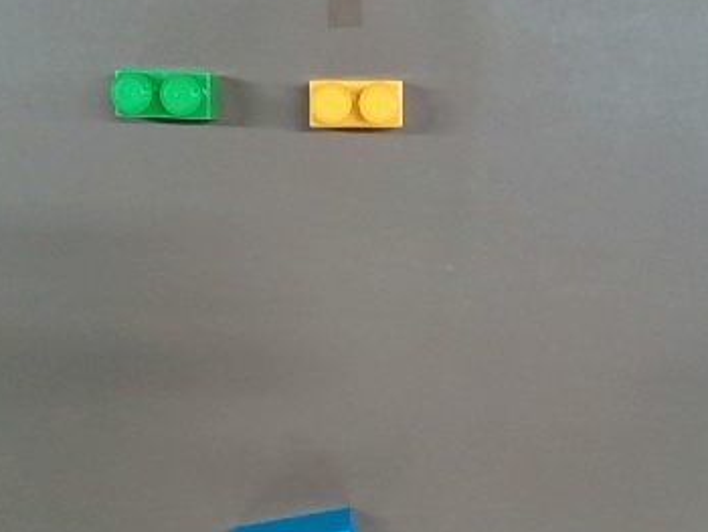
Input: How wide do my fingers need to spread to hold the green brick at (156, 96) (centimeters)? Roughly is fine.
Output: 3
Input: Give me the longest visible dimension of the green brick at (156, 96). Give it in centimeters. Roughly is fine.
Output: 7
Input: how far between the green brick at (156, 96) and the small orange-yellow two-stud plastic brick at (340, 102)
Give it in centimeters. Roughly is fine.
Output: 12
